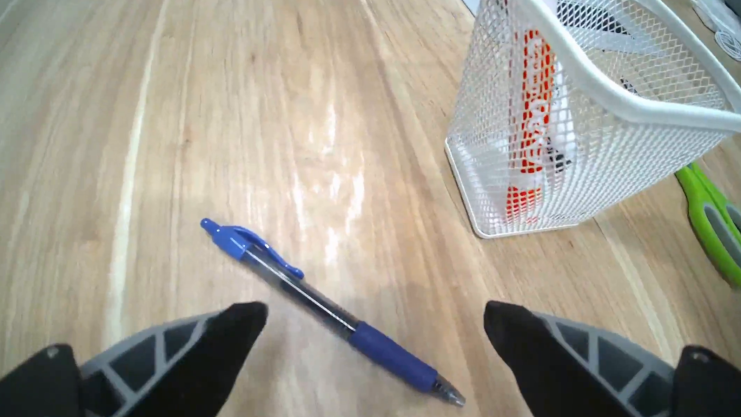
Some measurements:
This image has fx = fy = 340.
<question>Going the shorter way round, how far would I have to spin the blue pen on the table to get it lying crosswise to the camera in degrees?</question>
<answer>34°</answer>
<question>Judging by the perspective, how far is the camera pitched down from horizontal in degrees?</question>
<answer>58°</answer>
